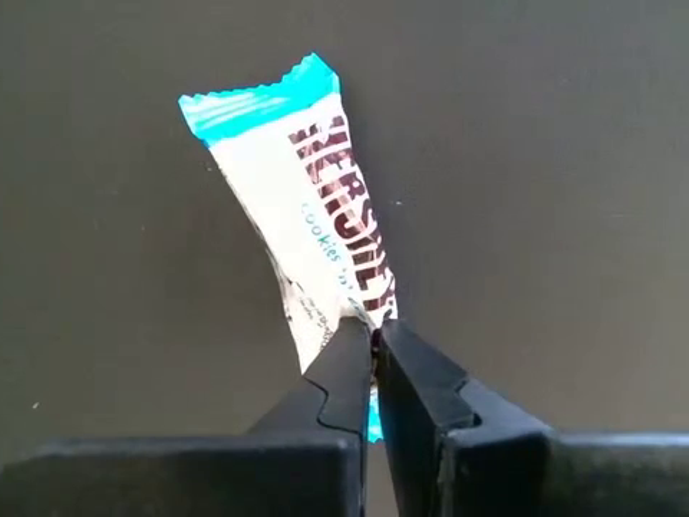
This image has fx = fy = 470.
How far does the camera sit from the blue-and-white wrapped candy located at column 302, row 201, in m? Roughly 0.105 m.
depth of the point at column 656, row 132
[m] It's about 0.112 m away.
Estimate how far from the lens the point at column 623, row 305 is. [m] About 0.120 m.
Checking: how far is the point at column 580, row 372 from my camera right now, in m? I'd estimate 0.125 m.
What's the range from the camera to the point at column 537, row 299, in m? It's roughly 0.122 m from the lens.
